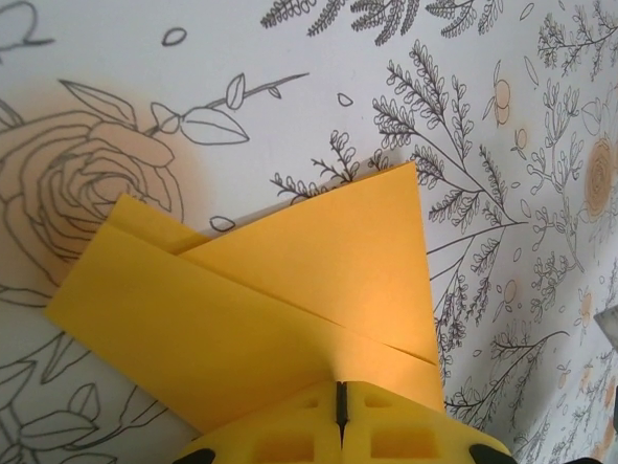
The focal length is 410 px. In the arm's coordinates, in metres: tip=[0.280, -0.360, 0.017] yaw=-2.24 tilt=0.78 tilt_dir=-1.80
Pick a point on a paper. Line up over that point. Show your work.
Paper: at (211, 345)
Going straight down, the gripper lands at: (332, 396)
Offset right in the picture ≈ -0.030 m
Offset up in the picture ≈ 0.021 m
Picture right, in the arm's axes = (cos(yaw), sin(yaw)) = (cos(-2.24), sin(-2.24)) = (-0.620, -0.784)
Picture up, in the arm's axes = (-sin(yaw), cos(yaw)) = (0.784, -0.620)
Move = offset right × picture right + offset up × picture up = -0.030 × (-0.620, -0.784) + 0.021 × (0.784, -0.620) = (0.035, 0.010) m
Target = tip + move = (0.280, -0.360) + (0.035, 0.010) = (0.315, -0.350) m
Distance to move = √(0.035² + 0.010²) = 0.036 m
Already lined up (within 0.02 m)? 0.036 ≥ 0.02, so no
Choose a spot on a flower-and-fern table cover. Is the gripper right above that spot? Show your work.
Flower-and-fern table cover: at (221, 112)
Going straight down, the gripper lands at: (332, 396)
Offset right in the picture ≈ -0.026 m
Offset up in the picture ≈ 0.061 m
Picture right, in the arm's axes = (cos(yaw), sin(yaw)) = (cos(-2.24), sin(-2.24)) = (-0.620, -0.784)
Picture up, in the arm's axes = (-sin(yaw), cos(yaw)) = (0.784, -0.620)
Move = offset right × picture right + offset up × picture up = -0.026 × (-0.620, -0.784) + 0.061 × (0.784, -0.620) = (0.064, -0.017) m
Target = tip + move = (0.280, -0.360) + (0.064, -0.017) = (0.344, -0.377) m
Distance to move = √(0.064² + (-0.017)²) = 0.066 m
Lined up (within 0.02 m)? 0.066 ≥ 0.02, so no
